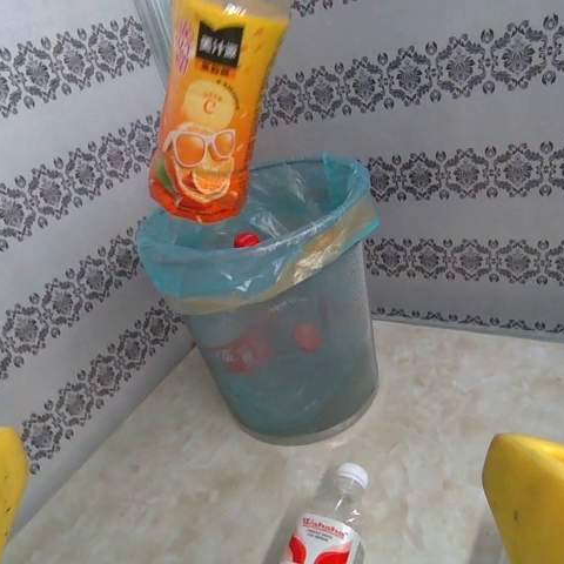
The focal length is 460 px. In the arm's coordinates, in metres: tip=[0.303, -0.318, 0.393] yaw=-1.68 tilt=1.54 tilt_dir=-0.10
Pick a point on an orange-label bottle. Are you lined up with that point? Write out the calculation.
Orange-label bottle: at (226, 47)
Where the gripper would land if lowered vertically: below the picture
Error right in the picture ≈ 0.005 m
Error up in the picture ≈ 0.189 m
Picture right, in the arm's axes = (cos(yaw), sin(yaw)) = (cos(-1.68), sin(-1.68)) = (-0.109, -0.994)
Picture up, in the arm's axes = (-sin(yaw), cos(yaw)) = (0.994, -0.109)
Move = error right × picture right + error up × picture up = 0.005 × (-0.109, -0.994) + 0.189 × (0.994, -0.109) = (0.187, -0.026) m
New position = tip + move = (0.303, -0.318) + (0.187, -0.026) = (0.490, -0.344) m
Length of the move = √(0.187² + (-0.026)²) = 0.189 m
Lined up (within 0.02 m)? 0.189 ≥ 0.02, so no
